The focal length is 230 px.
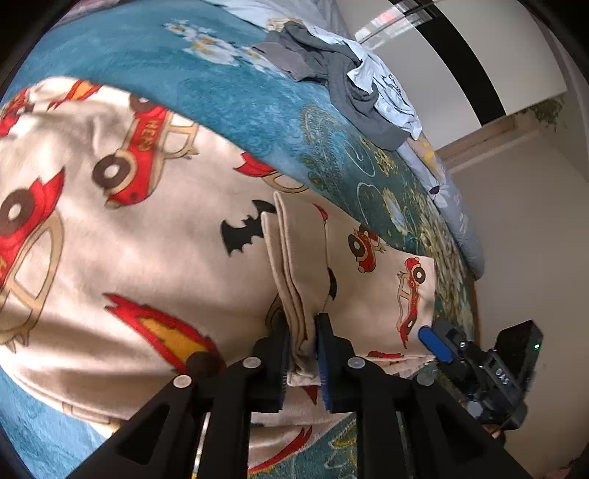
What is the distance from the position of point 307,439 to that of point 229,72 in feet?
1.106

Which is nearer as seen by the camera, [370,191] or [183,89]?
[183,89]

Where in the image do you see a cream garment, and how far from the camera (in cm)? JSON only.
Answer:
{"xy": [122, 236], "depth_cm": 7.7}

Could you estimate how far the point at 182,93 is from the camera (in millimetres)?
135

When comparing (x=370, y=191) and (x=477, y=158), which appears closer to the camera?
(x=370, y=191)

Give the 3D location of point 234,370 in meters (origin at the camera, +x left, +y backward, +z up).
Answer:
(0.022, -0.072, -0.039)

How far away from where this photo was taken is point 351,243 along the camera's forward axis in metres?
0.177

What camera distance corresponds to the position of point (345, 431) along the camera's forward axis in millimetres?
130

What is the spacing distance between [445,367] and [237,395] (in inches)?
10.99

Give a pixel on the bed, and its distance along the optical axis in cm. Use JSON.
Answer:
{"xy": [228, 100], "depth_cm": 16.8}

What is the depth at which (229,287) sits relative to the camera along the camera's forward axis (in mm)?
106

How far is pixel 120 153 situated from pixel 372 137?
1.374ft

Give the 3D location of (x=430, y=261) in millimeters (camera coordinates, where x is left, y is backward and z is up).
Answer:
(-177, -265, -3)

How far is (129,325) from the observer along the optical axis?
71 millimetres

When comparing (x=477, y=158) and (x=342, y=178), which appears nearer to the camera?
(x=342, y=178)

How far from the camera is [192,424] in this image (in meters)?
0.052

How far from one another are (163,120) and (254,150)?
0.256 feet

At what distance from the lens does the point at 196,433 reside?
0.053 m

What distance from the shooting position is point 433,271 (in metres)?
0.261
